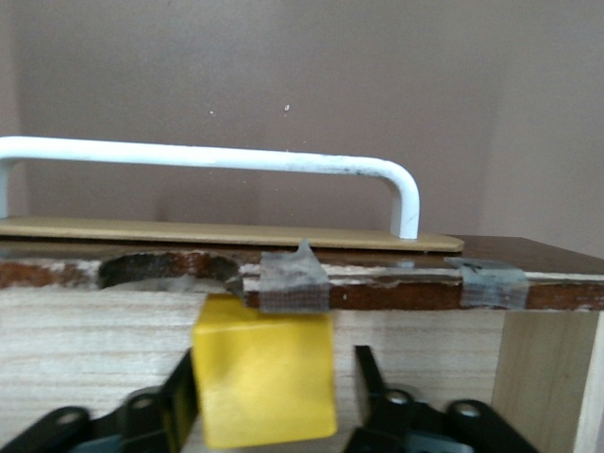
In camera coordinates, the yellow block at (x=264, y=381) has a depth of 132 millimetres.
The additional distance from the camera to the surface at (x=457, y=214), beyond the handle at (x=209, y=156), is 164 millimetres.
Of the surface at (x=216, y=379) and the surface at (x=360, y=207), the one farther from the camera is the surface at (x=360, y=207).
The camera sees the surface at (x=587, y=180) at a depth of 299 millimetres.
